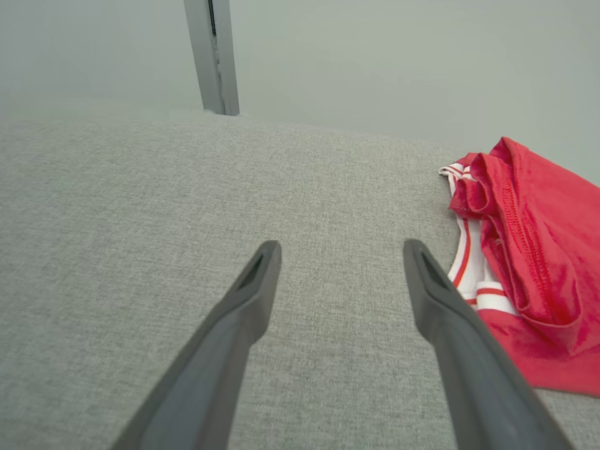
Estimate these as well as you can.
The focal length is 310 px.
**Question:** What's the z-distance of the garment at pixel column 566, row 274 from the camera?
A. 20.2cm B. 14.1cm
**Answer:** B

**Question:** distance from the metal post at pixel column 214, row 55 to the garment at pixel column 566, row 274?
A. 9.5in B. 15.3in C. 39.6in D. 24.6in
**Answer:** D

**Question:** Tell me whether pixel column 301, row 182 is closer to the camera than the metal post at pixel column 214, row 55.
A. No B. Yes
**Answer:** B

